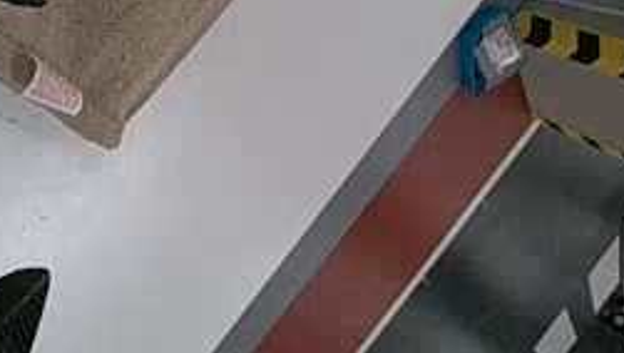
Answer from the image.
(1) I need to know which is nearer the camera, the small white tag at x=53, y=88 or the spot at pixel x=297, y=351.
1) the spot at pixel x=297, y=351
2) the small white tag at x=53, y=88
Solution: 2)
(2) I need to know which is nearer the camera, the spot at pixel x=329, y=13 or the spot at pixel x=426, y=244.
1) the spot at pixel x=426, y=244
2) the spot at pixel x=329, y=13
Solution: 2)
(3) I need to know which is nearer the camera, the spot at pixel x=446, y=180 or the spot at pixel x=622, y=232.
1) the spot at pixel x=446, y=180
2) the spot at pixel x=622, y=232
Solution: 1)
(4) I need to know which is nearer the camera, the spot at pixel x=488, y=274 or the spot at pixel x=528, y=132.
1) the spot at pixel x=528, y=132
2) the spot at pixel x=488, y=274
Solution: 1)
